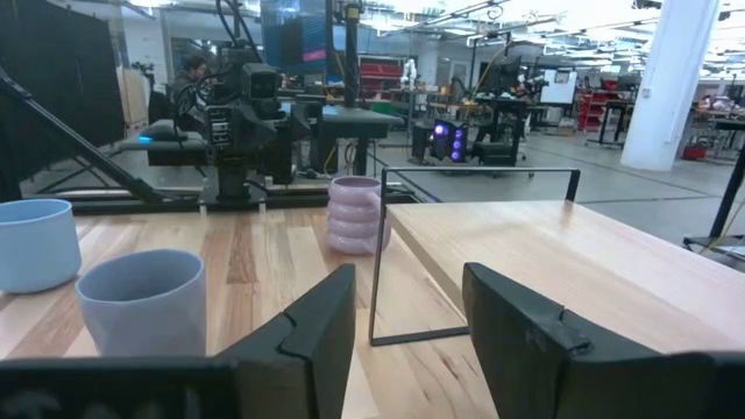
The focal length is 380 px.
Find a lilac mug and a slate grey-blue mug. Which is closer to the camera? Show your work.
Lilac mug: at (353, 190), depth ≈ 53.5 cm
Slate grey-blue mug: at (154, 312), depth ≈ 26.9 cm
Compare the depths: 26.9 < 53.5
Closer to the camera: slate grey-blue mug
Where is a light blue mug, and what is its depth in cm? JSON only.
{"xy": [40, 249], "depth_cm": 41.5}
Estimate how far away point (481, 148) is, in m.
4.864
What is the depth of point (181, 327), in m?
0.288
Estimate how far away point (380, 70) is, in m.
5.277
